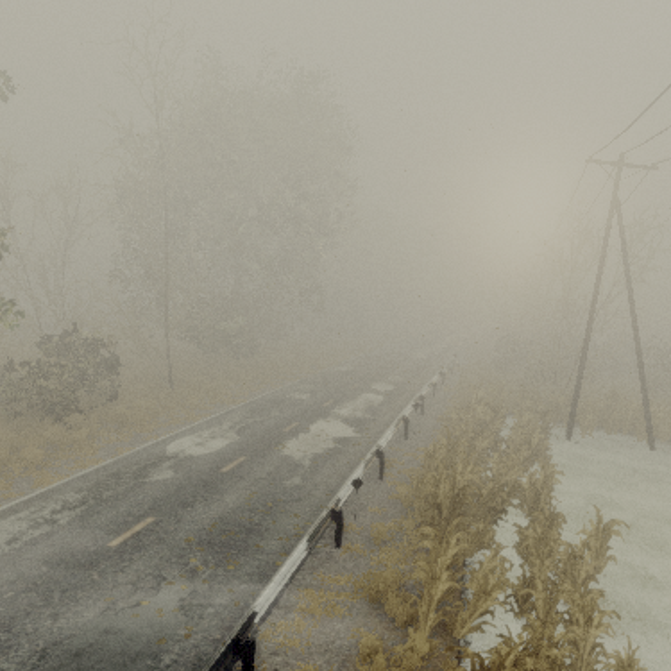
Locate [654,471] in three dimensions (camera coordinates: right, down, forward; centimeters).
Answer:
(1276, 544, 2085)

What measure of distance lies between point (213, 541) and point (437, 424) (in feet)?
48.3

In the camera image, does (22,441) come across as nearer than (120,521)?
No

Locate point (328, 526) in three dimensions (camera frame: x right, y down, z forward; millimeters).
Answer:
(-135, 4784, 14032)

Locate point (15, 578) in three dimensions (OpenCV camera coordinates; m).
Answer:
(-5.70, 4.47, 11.10)

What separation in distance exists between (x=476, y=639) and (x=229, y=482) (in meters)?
8.57

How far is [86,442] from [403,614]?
45.8 ft

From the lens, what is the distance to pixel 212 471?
56.7ft

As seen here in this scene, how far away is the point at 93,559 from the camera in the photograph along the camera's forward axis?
466 inches

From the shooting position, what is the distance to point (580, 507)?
17200mm

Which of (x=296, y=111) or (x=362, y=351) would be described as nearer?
(x=296, y=111)

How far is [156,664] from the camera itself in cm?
867

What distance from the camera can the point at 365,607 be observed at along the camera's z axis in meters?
10.5

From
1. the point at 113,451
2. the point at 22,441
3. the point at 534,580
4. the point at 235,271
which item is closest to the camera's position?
the point at 534,580

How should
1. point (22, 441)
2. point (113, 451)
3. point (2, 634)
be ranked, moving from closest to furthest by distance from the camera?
point (2, 634)
point (22, 441)
point (113, 451)

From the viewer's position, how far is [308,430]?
2249cm

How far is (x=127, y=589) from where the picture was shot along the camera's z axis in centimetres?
1071

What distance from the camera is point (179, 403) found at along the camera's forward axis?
87.4ft

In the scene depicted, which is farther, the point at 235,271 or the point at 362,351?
the point at 362,351

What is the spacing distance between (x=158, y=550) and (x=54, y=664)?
12.0ft
